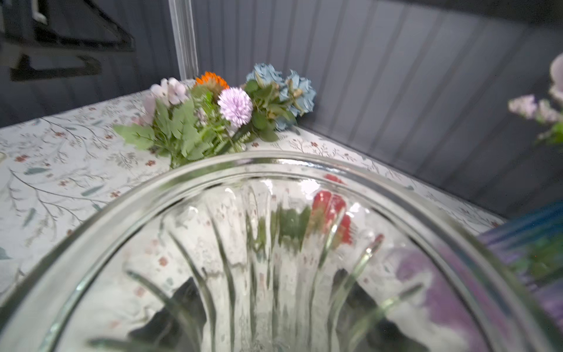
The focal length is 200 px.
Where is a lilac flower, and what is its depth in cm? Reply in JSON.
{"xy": [235, 103], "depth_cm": 32.9}
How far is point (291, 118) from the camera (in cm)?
43.7
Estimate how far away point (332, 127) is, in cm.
53.6
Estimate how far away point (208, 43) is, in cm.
64.0
